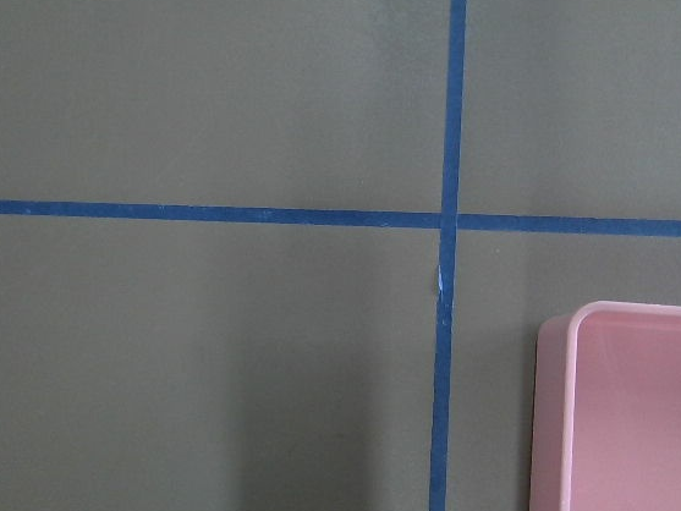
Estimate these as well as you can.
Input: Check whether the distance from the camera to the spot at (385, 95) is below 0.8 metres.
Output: yes
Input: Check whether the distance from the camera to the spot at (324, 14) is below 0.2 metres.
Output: no
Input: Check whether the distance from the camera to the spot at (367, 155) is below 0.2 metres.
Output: no
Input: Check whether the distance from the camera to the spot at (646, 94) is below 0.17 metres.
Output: no
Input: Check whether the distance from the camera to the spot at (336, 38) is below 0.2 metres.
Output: no
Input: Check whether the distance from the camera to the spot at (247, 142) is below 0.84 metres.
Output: yes
